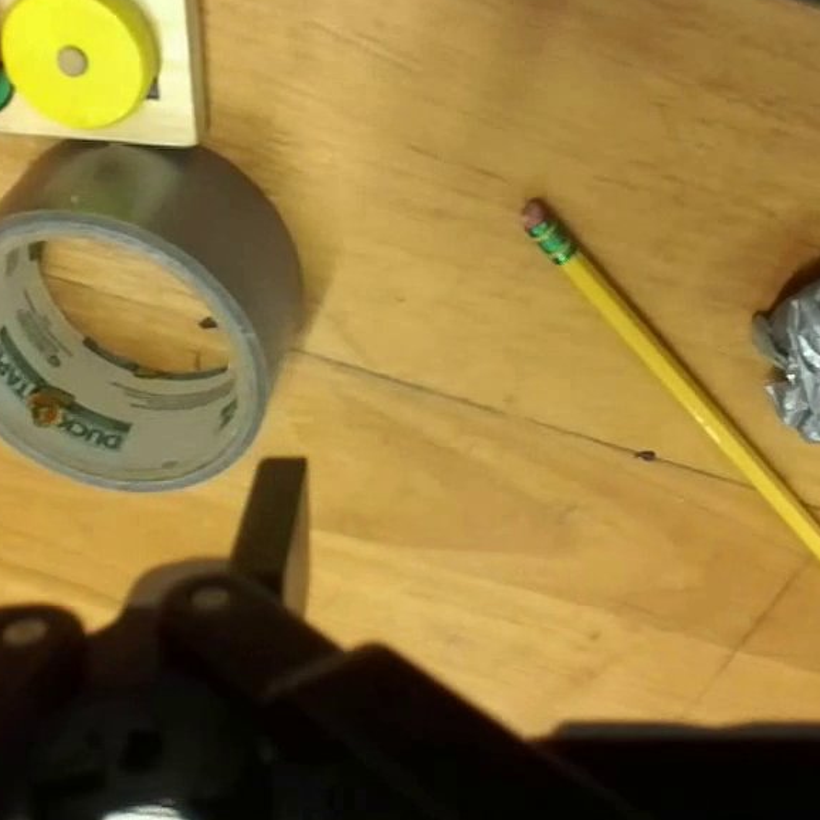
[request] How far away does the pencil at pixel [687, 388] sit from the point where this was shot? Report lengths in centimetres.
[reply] 30.6 cm.
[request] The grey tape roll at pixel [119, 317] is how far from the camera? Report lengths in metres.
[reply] 0.325 m.
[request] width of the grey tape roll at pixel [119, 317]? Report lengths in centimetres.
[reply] 8.7 cm.
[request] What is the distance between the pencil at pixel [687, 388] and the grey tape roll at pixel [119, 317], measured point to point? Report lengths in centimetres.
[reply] 17.4 cm.
